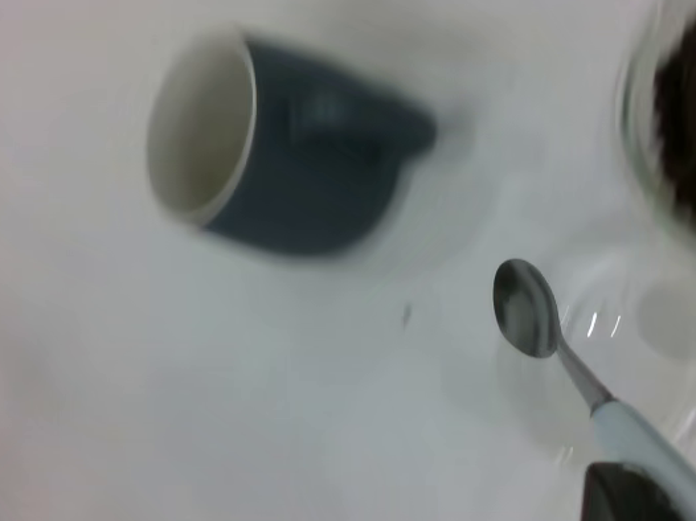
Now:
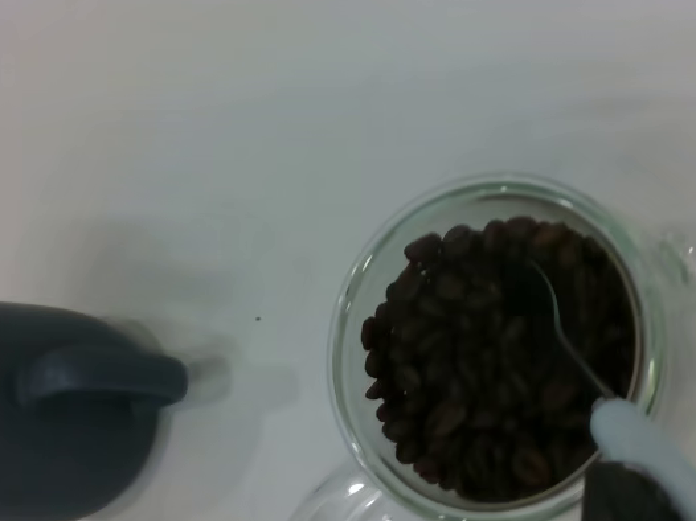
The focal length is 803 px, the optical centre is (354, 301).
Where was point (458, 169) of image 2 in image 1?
out of view
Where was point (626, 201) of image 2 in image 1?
out of view
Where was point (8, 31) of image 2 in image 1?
out of view
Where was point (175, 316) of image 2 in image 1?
[421, 77]
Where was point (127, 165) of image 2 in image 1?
out of view
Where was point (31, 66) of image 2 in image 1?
out of view
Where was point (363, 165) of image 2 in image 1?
out of view
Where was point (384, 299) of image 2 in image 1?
[682, 41]
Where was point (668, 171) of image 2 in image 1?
out of view
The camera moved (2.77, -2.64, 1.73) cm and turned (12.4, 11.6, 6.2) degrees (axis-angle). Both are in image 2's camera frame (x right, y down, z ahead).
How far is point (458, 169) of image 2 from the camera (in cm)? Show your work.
In image 1: out of view, so can't triangulate
Estimated depth: about 29.7 cm
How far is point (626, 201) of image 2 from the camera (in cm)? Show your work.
In image 1: out of view, so can't triangulate
Estimated depth: about 26.1 cm
